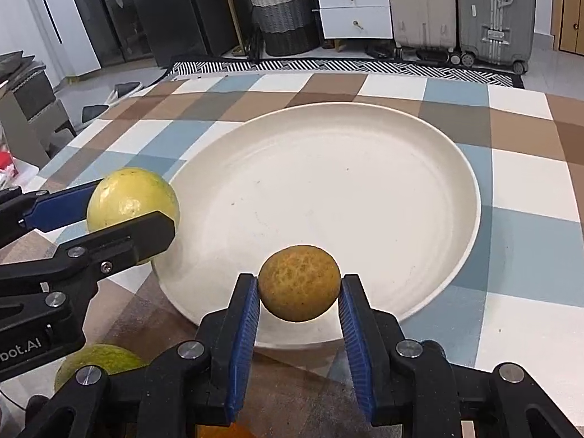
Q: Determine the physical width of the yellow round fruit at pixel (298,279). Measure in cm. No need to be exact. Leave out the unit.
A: 3
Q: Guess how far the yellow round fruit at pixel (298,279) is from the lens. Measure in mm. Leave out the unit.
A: 108
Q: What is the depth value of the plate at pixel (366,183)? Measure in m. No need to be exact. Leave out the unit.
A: 0.22
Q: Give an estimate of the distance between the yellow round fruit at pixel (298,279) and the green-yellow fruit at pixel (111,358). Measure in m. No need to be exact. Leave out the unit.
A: 0.09
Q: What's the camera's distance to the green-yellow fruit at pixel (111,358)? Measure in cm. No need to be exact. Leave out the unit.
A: 12
